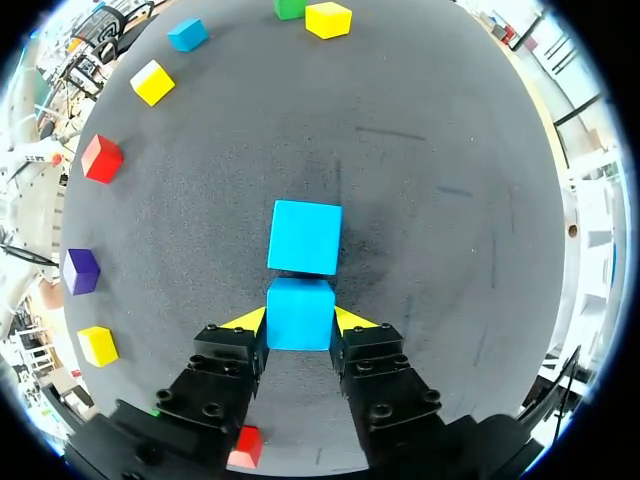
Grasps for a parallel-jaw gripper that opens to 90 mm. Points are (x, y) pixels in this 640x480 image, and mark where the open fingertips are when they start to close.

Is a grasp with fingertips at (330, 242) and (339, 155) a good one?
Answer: No

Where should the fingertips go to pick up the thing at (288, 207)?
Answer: [[258, 233], [355, 244]]

